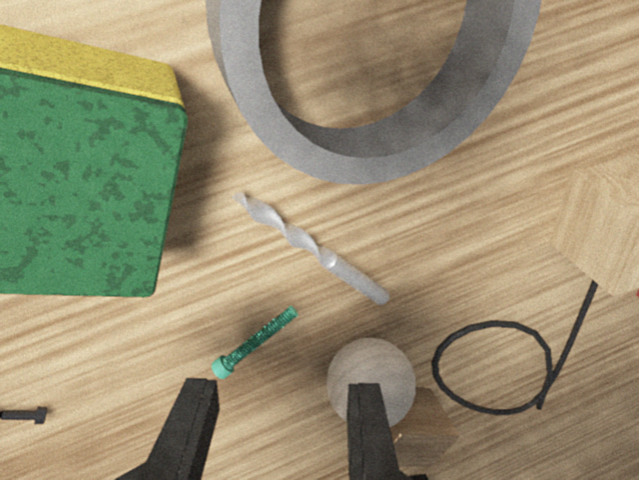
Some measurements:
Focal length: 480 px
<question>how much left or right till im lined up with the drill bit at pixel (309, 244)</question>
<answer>right 0.4 cm</answer>
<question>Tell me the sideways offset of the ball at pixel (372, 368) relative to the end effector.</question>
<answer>right 3.2 cm</answer>
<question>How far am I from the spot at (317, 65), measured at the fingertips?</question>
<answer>roughly 10.2 cm</answer>
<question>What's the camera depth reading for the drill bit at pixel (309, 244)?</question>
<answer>roughly 18.8 cm</answer>
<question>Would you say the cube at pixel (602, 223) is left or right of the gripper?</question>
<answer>right</answer>
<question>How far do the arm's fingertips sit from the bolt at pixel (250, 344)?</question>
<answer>roughly 8.6 cm</answer>
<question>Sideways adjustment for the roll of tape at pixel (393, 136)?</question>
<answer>right 3.4 cm</answer>
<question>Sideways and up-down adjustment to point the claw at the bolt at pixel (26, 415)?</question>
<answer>left 11.0 cm and down 5.8 cm</answer>
